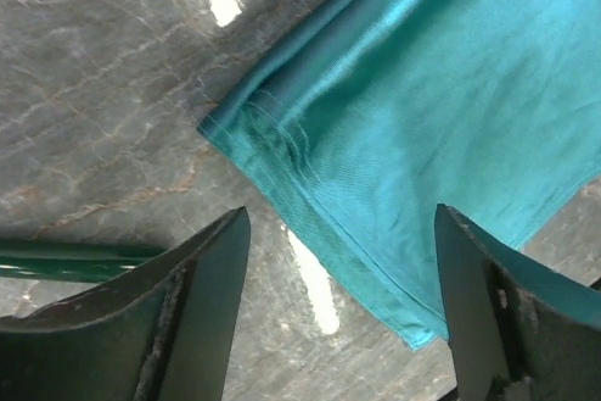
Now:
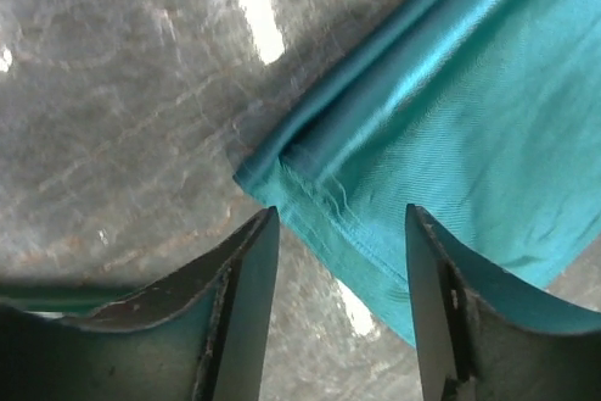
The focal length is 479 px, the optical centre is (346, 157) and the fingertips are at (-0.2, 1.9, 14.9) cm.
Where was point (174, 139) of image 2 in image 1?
[137, 87]
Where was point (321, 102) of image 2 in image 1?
[288, 54]
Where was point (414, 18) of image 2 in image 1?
out of view
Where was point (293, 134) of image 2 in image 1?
[259, 83]
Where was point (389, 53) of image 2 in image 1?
[355, 4]
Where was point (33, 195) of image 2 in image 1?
out of view
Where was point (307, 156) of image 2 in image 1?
[272, 99]
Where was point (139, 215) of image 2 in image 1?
[99, 166]
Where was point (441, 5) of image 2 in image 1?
out of view
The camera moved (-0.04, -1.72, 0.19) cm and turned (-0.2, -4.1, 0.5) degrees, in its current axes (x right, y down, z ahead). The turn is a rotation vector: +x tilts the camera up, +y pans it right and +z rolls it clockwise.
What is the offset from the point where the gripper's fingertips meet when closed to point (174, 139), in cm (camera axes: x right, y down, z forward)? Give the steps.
In image 1: (137, 87)
Lens distortion: small
Without the rotation = (137, 87) rotated by (0.2, 4.1, -0.5) degrees = (176, 89)
Shift in y = 89 − 139 = -50 px
Pixels from centre = 89 − 157 = -68 px
Depth = (focal length × move down − pixels from centre × move ahead) ÷ shift = (479 × (-1.72) − (-68) × 0.19) ÷ (-50) = (-823.88 − (-12.92)) ÷ (-50) = -810.96 ÷ (-50) = 16.2 cm
Right of the camera = (x − centre x) × depth ÷ focal length = (174 − 346) × 16.2 ÷ 479 = -5.8 cm
Down from the camera = (y − centre y) × depth ÷ focal length = (139 − 157) × 16.2 ÷ 479 = -0.6 cm
Offset = (right, down, depth) − fingertips = (-5.8, -0.6, 16.2) − (-0.2, 1.9, 14.9) = (-5.6, -2.5, 1.3) cm
Between the fingers? no
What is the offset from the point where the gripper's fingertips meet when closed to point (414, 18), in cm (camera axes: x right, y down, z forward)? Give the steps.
In image 1: out of view, so can't triangulate
Depth ≈ 17.8 cm
Right of the camera = (x − centre x) × depth ÷ focal length = (414 − 346) × 17.8 ÷ 479 = 2.5 cm
Down from the camera = (y − centre y) × depth ÷ focal length = (18 − 157) × 17.8 ÷ 479 = -5.2 cm
Offset = (right, down, depth) − fingertips = (2.5, -5.2, 17.8) − (-0.2, 1.9, 14.9) = (2.7, -7.1, 2.9) cm
Between the fingers? no
